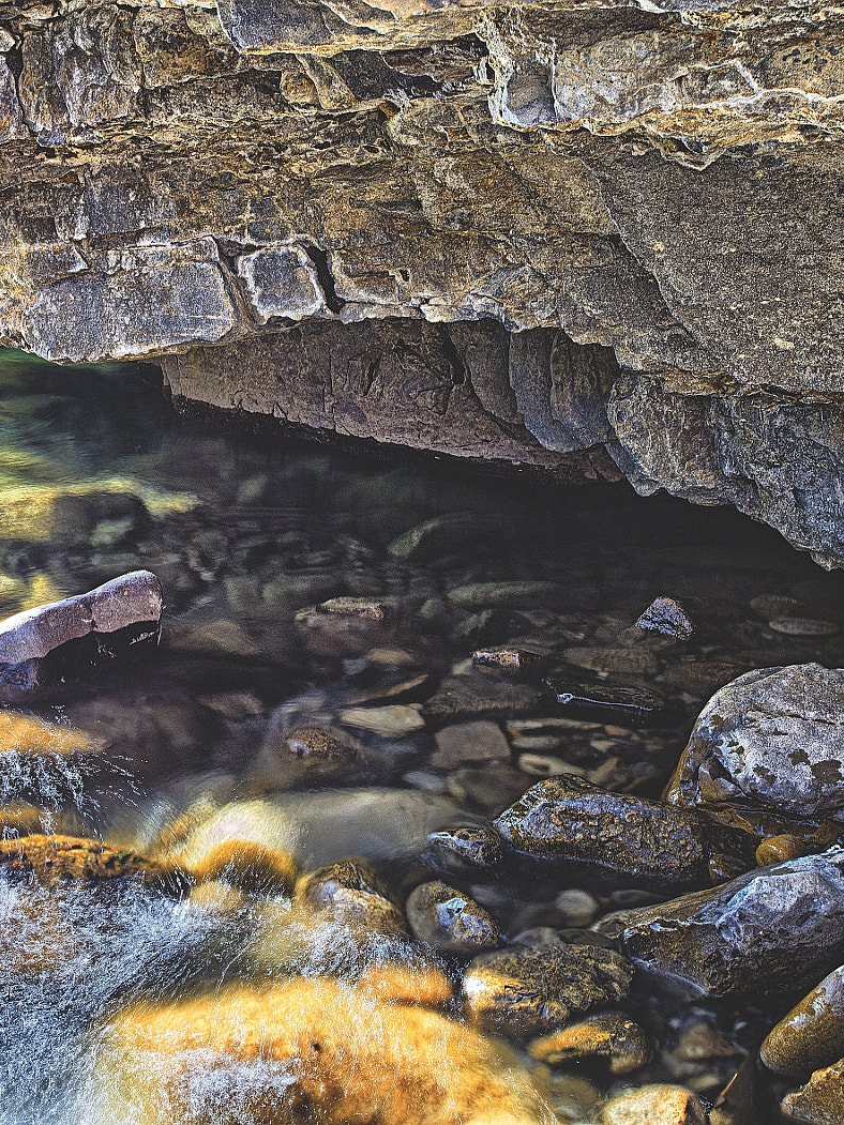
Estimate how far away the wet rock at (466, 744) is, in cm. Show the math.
Edge pixels: (430, 761), (510, 748)
True size ≈ 39.9 cm
Size in pixels = sqrt((510 - 430)^2 + (761 - 748)^2) = 81 px
Focal length ≈ 980 px
Depth = focal length * true size / size in pixels = 980 * 39.9 / 81 = 482.7 cm
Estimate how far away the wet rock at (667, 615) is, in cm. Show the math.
Edge pixels: (637, 619), (693, 634)
True size ≈ 34.7 cm
Size in pixels = sqrt((693 - 637)^2 + (634 - 619)^2) = 58 px
Depth = focal length * true size / size in pixels = 980 * 34.7 / 58 = 586.3 cm
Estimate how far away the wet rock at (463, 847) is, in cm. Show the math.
Edge pixels: (423, 853), (502, 853)
True size ≈ 33.3 cm
Size in pixels = 502 - 423 = 79 px
Depth = focal length * true size / size in pixels = 980 * 33.3 / 79 = 413.1 cm
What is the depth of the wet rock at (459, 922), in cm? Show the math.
Edge pixels: (408, 897), (495, 948)
True size ≈ 38.5 cm
Size in pixels = sqrt((495 - 408)^2 + (948 - 897)^2) = 101 px
Depth = focal length * true size / size in pixels = 980 * 38.5 / 101 = 373.6 cm
